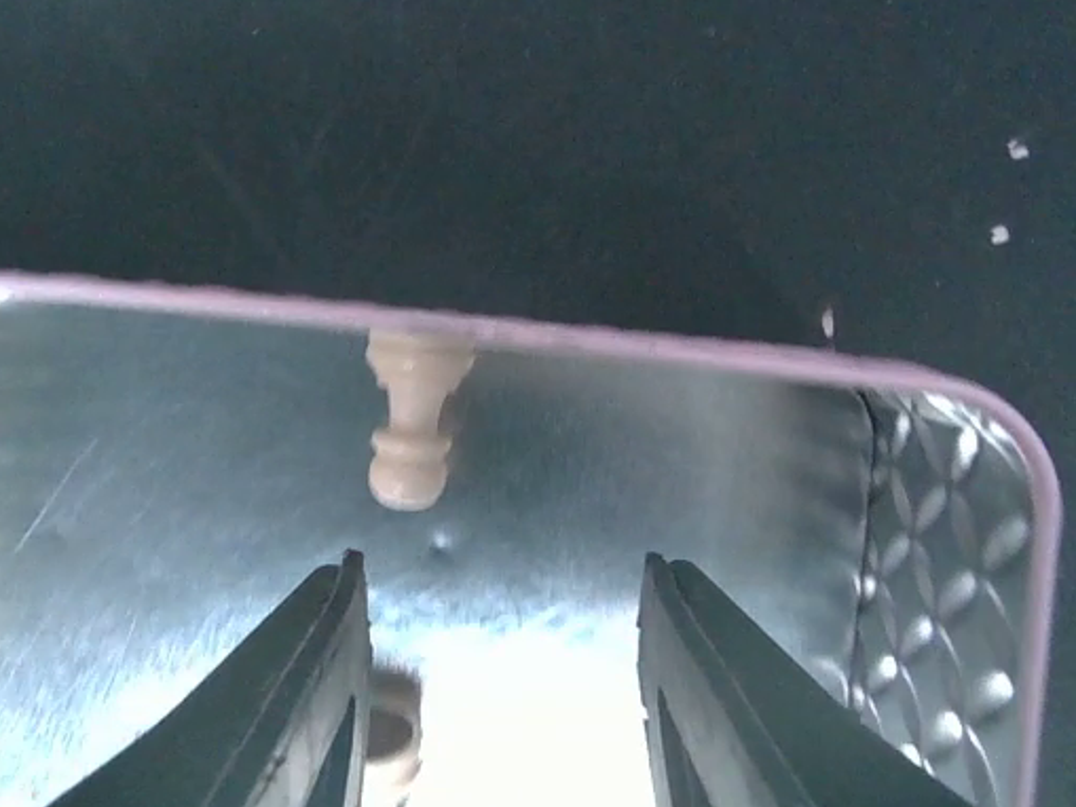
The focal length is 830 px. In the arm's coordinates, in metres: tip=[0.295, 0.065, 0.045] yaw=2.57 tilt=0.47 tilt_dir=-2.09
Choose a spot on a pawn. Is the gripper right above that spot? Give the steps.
Pawn: pixel (419, 370)
Spot straight below the gripper: (509, 534)
Gap right in the picture ≈ -0.012 m
Gap up in the picture ≈ 0.027 m
Picture right, in the arm's axes = (cos(yaw), sin(yaw)) = (cos(2.57), sin(2.57)) = (-0.841, 0.541)
Picture up, in the arm's axes = (-sin(yaw), cos(yaw)) = (-0.541, -0.841)
Move = gap right · picture right + gap up · picture up = -0.012 · (-0.841, 0.541) + 0.027 · (-0.541, -0.841) = (-0.005, -0.029) m
New position = tip + move = (0.295, 0.065) + (-0.005, -0.029) = (0.290, 0.036) m
Distance to move = √((-0.005)² + (-0.029)²) = 0.029 m
Lined up (within 0.02 m)? 0.029 ≥ 0.02, so no
